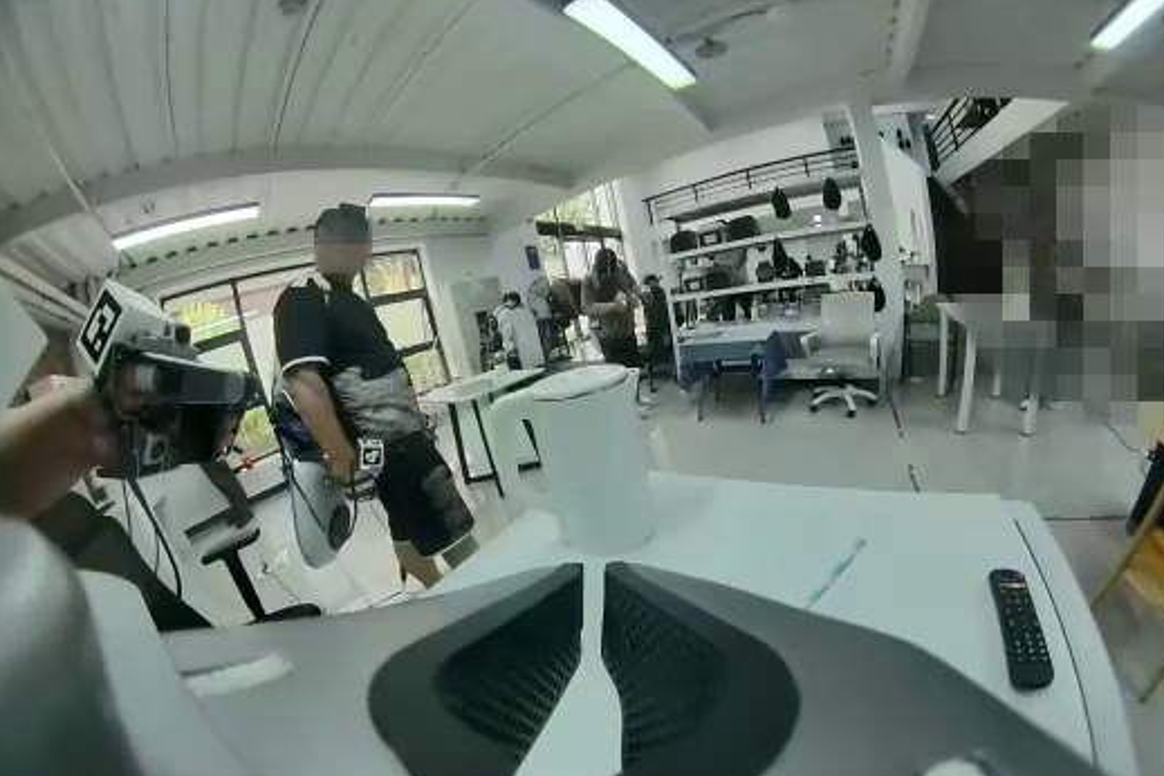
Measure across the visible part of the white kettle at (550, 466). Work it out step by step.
Actual span ≈ 19.2 cm
Endpoints: (500, 474), (644, 454)
Span in the image = sqrt((644 - 500)^2 + (474 - 454)^2) = 145 px
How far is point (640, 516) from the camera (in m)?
0.45
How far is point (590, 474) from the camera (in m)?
0.42
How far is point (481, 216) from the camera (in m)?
4.79
